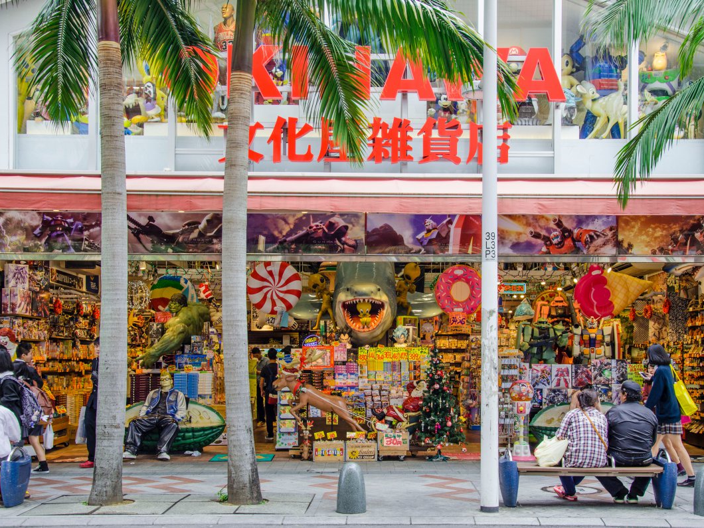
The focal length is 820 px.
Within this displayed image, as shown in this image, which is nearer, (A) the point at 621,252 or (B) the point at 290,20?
(B) the point at 290,20

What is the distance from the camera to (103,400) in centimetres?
930

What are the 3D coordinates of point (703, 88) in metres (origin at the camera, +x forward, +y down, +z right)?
(11.13, -2.38, 4.78)

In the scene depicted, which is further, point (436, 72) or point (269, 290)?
point (269, 290)

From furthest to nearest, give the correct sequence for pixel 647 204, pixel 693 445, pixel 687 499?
1. pixel 693 445
2. pixel 647 204
3. pixel 687 499

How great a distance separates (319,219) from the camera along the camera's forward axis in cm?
1357

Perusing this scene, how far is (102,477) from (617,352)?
12.2m

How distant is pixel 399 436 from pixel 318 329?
13.6 feet

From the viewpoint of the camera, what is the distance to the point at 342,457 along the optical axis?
1312 centimetres

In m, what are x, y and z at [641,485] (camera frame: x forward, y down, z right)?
(9.65, 2.61, 3.42)

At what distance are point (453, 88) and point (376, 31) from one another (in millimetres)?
5082

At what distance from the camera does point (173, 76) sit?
456 inches

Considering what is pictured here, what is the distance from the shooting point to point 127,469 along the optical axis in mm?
12631

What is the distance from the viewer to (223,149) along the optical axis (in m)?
14.4

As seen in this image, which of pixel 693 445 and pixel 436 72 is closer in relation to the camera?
pixel 436 72

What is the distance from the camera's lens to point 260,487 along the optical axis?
973 cm

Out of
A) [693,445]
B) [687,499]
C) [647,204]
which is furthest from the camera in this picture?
[693,445]

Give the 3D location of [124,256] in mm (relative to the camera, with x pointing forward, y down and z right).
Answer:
(9519, -92, -2637)

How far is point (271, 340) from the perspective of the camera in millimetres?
18992

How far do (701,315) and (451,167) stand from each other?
5.50m

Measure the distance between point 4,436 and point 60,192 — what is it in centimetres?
423

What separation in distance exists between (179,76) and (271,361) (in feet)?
21.2

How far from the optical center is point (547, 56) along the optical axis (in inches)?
551
